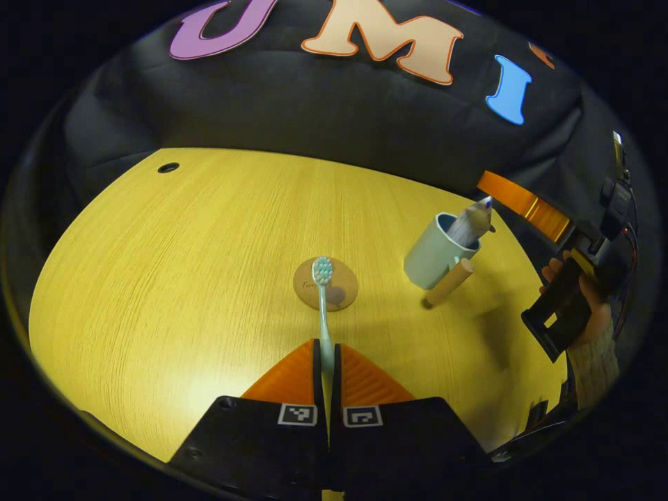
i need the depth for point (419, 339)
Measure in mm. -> It's roughly 244 millimetres from the lens.
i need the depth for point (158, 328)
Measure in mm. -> It's roughly 175 millimetres from the lens.
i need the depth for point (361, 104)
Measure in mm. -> It's roughly 386 millimetres from the lens.
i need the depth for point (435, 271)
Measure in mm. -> It's roughly 270 millimetres from the lens.
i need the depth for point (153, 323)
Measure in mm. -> It's roughly 176 millimetres from the lens.
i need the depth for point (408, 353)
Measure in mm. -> It's roughly 228 millimetres from the lens.
